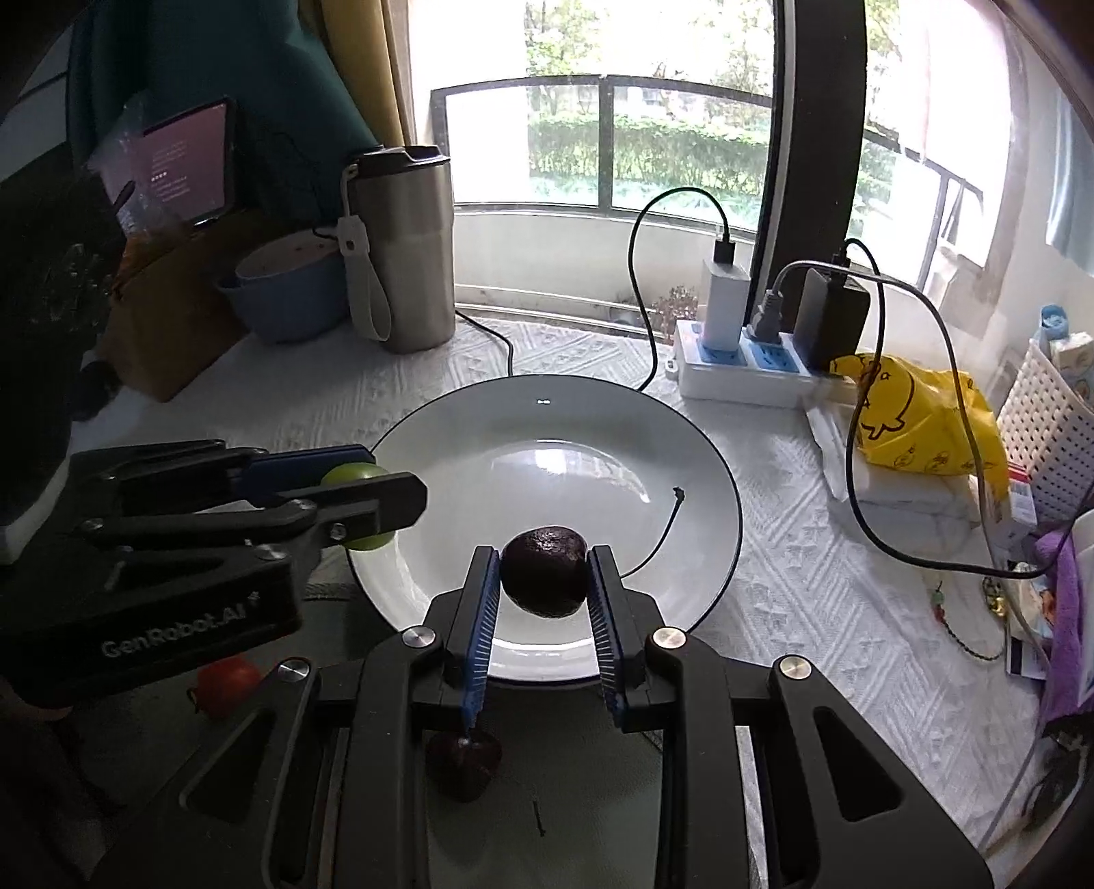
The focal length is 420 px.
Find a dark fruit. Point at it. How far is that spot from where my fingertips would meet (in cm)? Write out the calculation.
Where the fingertips would meet: at (544, 563), depth ≈ 12.9 cm
Dark fruit: at (545, 575), depth ≈ 11.4 cm
Forward = object depth - fingertip depth = 11.4 - 12.9 = -1.5 cm
Right of the fingertips ≈ 0.0 cm
Down from the fingertips ≈ -0.1 cm
Straight-line distance = √(forward² + right² + down²) = √((-1.5)² + 0.0² + (-0.1)²) = 1.5 cm
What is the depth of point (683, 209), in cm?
151.4
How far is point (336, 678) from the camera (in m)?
0.068
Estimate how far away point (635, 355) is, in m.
0.318
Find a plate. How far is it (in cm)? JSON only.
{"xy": [511, 455], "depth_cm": 23.3}
